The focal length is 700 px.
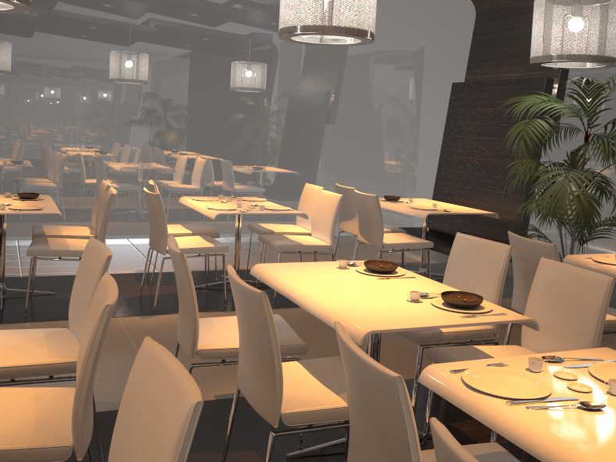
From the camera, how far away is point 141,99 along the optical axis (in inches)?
303

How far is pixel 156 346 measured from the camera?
5.66ft

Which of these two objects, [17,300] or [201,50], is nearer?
[17,300]

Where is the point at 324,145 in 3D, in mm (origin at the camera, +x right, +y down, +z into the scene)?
(208, -1072, 8721)

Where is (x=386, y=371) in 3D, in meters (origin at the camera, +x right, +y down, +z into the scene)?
(0.18, 0.32, 1.65)

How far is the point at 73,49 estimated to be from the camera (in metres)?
7.31

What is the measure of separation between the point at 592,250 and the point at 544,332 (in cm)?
485

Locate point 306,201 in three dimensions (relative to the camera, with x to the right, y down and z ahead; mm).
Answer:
(-16, -288, 6642)

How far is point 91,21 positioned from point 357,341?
20.0 feet

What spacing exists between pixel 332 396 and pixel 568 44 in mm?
3620

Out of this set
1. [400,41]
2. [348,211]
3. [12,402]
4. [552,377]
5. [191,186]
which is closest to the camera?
[552,377]

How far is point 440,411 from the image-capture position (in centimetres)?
370

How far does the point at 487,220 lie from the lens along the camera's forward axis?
22.2 feet

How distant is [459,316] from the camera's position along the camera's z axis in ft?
8.96

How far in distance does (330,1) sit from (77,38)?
13.8ft

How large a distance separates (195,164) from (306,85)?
171 centimetres

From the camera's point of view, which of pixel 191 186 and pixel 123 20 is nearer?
pixel 123 20

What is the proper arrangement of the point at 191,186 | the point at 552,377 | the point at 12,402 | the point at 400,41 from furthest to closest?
1. the point at 400,41
2. the point at 191,186
3. the point at 12,402
4. the point at 552,377

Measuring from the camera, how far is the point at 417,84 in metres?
9.13

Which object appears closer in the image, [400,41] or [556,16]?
[556,16]

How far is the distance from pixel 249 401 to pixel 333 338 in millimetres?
2283

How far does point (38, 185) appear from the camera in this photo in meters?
7.40

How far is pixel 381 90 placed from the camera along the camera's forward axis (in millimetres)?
8924
